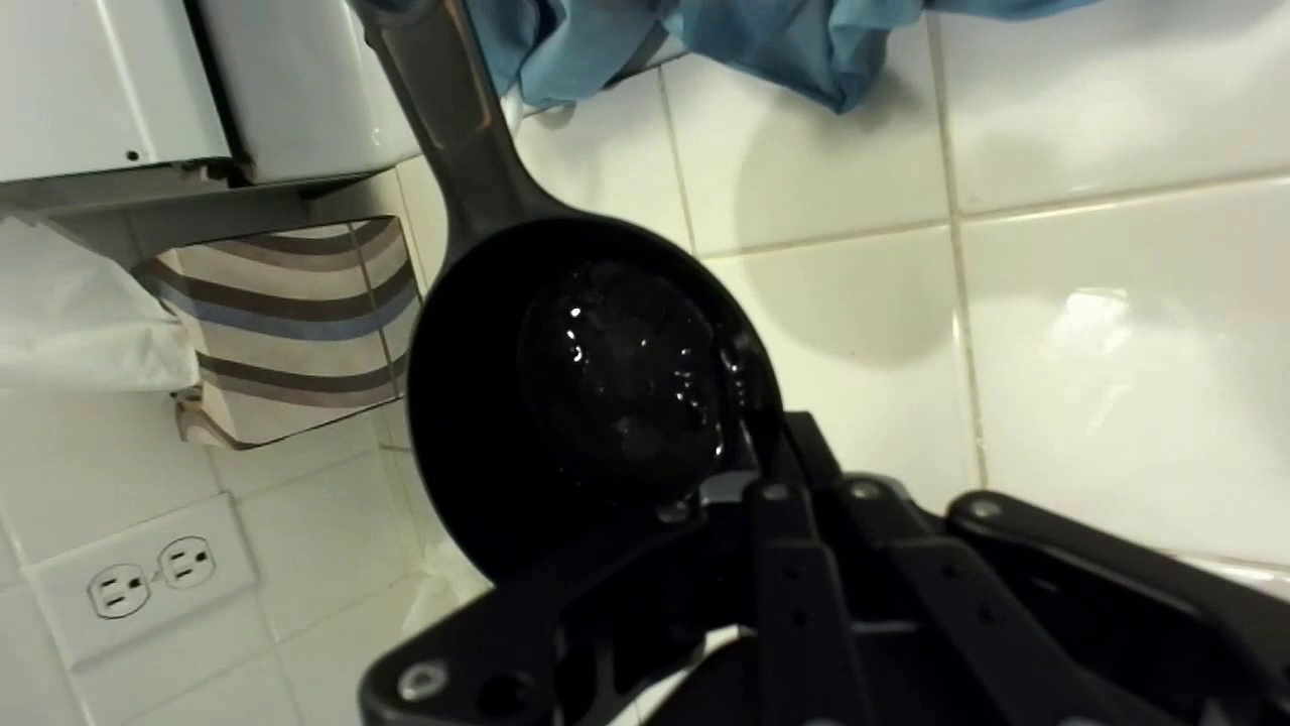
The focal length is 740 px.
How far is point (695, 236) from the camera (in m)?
0.32
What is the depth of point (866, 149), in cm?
25.6
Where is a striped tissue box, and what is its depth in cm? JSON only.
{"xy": [293, 300], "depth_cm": 41.4}
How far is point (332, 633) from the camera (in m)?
0.56
